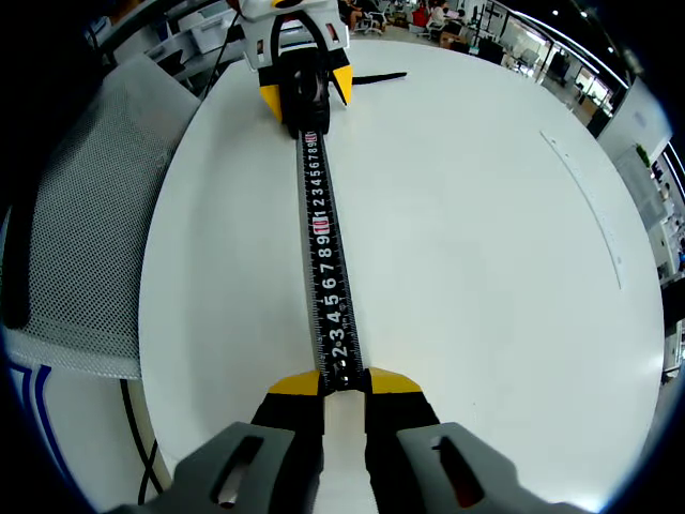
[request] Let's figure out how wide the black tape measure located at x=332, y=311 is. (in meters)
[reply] 0.022 m
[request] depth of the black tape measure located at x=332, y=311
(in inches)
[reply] 5.0 in
